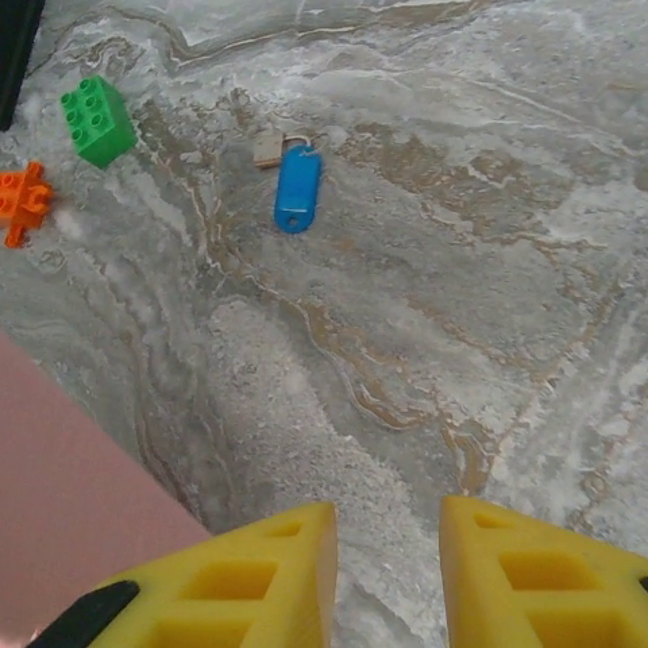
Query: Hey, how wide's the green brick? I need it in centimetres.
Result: 3.6
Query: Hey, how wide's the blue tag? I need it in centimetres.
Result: 2.2
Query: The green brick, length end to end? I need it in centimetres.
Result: 5.3
